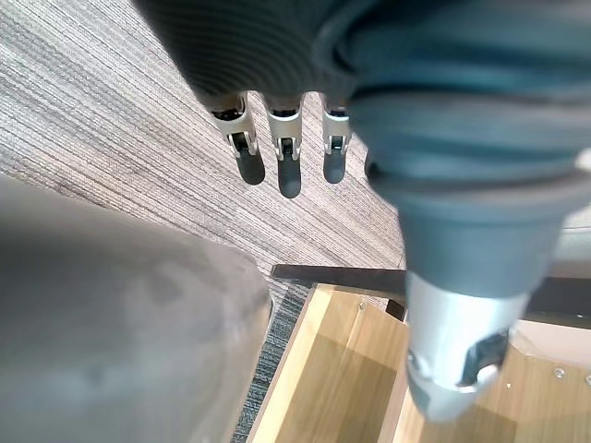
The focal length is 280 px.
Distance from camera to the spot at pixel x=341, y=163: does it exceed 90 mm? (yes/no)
yes
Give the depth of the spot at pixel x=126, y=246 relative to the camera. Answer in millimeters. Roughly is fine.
I'd estimate 119 mm.
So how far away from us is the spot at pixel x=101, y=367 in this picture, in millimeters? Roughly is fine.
Estimated at 66 mm.
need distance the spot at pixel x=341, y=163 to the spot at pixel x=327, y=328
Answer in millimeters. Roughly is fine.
I get 264 mm.
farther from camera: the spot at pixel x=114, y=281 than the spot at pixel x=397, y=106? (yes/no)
yes
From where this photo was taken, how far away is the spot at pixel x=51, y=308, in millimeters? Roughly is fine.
Its depth is about 80 mm.
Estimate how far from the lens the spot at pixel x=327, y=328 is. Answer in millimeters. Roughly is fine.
Roughly 360 mm.
